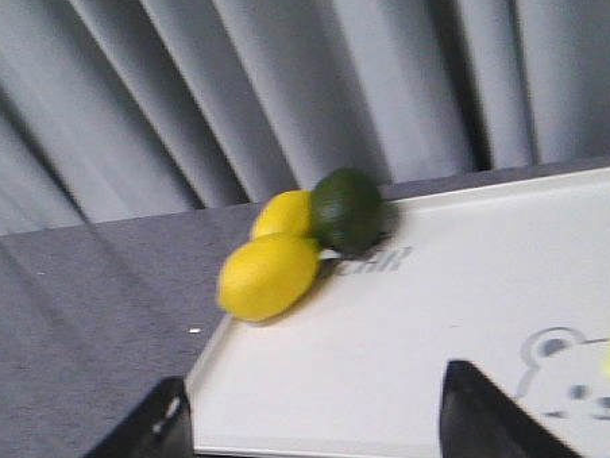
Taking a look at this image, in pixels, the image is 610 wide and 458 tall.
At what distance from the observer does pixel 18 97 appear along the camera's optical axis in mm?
799

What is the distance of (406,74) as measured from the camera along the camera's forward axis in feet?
1.862

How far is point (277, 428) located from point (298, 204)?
0.213 meters

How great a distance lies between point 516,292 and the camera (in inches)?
18.58

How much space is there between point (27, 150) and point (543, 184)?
648mm

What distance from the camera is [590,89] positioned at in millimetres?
539

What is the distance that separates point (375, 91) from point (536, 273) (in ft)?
0.744

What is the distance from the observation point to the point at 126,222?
2.827 feet

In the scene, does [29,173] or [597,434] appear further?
[29,173]

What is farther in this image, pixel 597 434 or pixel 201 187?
pixel 201 187

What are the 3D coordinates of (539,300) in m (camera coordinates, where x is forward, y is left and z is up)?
(0.457, -0.161, -0.049)

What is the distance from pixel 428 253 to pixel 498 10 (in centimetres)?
19.6

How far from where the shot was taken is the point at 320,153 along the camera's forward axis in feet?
2.240

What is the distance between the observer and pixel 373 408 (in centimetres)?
43.8

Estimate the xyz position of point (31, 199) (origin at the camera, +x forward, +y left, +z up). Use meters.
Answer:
(0.913, 0.373, 0.040)

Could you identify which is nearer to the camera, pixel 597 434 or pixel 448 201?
pixel 597 434

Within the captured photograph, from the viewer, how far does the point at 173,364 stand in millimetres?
571

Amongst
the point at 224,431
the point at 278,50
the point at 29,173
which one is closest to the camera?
the point at 224,431

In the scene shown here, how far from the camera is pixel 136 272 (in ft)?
2.421

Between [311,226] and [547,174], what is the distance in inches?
8.17

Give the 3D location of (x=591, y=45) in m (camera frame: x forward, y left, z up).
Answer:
(0.516, -0.221, 0.141)

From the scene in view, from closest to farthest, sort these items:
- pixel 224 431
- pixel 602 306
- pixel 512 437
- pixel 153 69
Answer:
pixel 512 437
pixel 602 306
pixel 224 431
pixel 153 69

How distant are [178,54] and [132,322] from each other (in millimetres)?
270
